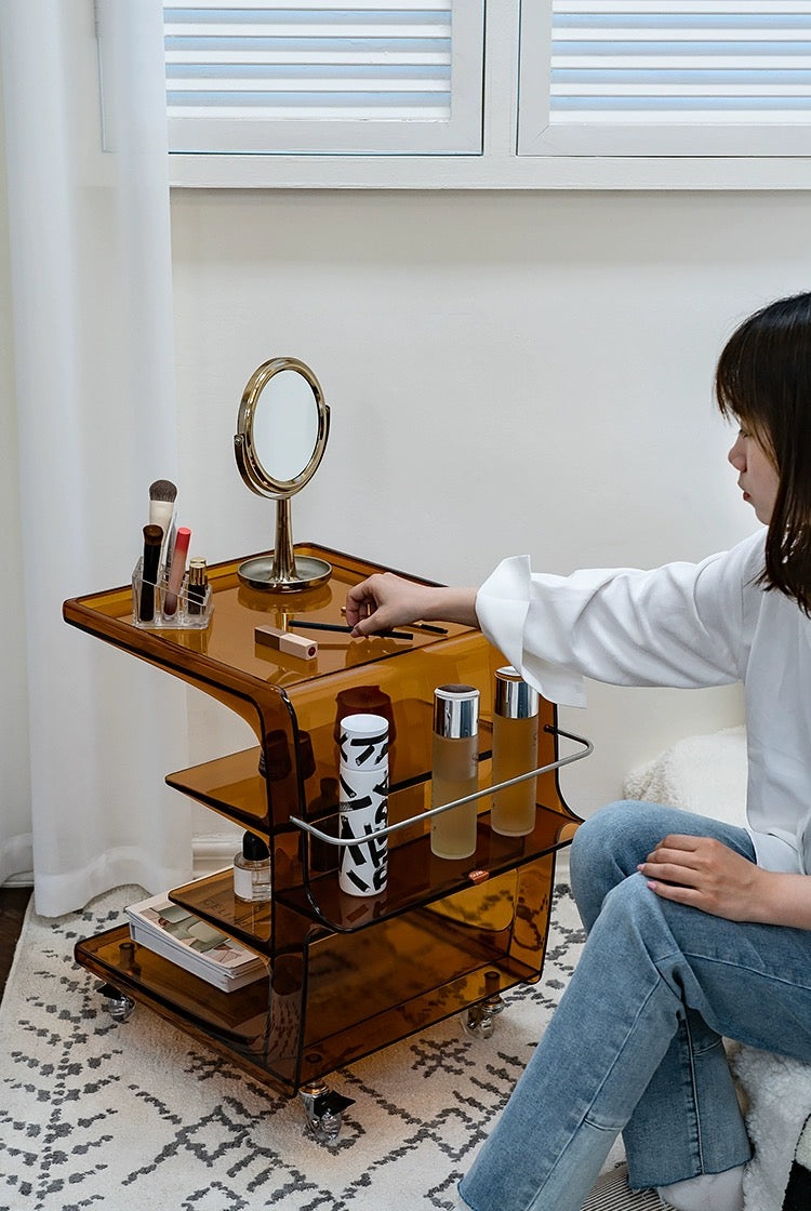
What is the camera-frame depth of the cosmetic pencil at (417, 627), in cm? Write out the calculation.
Edges: (340, 615), (447, 633)
Real size parallel to the image plane ≈ 11.9 cm
Apparent size = √((447 − 340)² + (633 − 615)²) = 109 px
Focal length ≈ 1330 px
Distance = focal length × real size / apparent size = 1330 × 11.9 / 109 = 145.2 cm
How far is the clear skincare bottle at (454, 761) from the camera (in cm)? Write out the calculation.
Edges: (456, 685), (453, 860)
Real size parallel to the image plane ≈ 18.0 cm
Apparent size = √((456 − 453)² + (860 − 685)²) = 175 px
Distance = focal length × real size / apparent size = 1330 × 18.0 / 175 = 136.8 cm
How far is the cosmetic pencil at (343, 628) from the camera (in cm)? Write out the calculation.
Edges: (288, 623), (413, 635)
Real size parallel to the image plane ≈ 13.4 cm
Apparent size = √((413 − 288)² + (635 − 623)²) = 126 px
Distance = focal length × real size / apparent size = 1330 × 13.4 / 126 = 141.4 cm
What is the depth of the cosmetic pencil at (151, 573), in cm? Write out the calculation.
Edges: (153, 524), (148, 622)
Real size parallel to the image plane ≈ 10.4 cm
Apparent size = √((153 − 148)² + (622 − 524)²) = 98 px
Distance = focal length × real size / apparent size = 1330 × 10.4 / 98 = 141.1 cm
